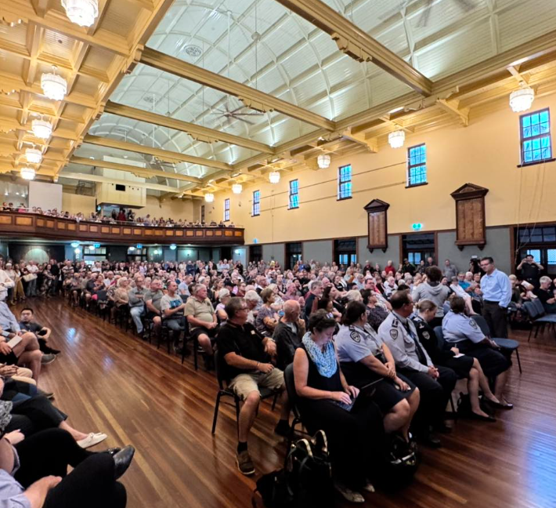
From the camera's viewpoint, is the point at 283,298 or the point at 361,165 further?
the point at 361,165

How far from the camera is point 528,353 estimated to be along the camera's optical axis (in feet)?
16.2

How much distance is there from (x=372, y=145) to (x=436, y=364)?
35.8 feet

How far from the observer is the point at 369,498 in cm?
197

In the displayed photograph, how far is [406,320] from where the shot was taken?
2796 millimetres

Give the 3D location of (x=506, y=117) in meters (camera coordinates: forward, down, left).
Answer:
(9.41, -3.94, -6.59)

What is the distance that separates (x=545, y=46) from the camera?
286 inches

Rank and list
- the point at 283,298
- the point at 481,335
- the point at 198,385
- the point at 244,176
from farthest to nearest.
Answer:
the point at 244,176
the point at 283,298
the point at 198,385
the point at 481,335

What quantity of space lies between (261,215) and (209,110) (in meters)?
5.94

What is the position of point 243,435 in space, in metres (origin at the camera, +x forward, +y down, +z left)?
(2.31, 1.30, 0.24)

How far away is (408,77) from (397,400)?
28.6ft

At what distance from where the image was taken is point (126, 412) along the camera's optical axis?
120 inches

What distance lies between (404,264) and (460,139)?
4370 mm

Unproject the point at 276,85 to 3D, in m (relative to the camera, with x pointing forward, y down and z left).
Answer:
(11.91, -6.21, 0.05)

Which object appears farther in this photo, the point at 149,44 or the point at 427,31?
the point at 149,44

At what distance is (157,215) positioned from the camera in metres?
24.0

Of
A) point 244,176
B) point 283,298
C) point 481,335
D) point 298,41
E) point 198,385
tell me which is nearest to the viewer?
point 481,335

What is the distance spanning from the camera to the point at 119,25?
6.74 meters

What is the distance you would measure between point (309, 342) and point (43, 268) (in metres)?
15.8

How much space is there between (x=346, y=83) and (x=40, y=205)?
58.6 feet

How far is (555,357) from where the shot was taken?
187 inches

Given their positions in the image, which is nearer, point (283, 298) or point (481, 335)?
point (481, 335)

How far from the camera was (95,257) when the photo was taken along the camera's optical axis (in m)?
19.6
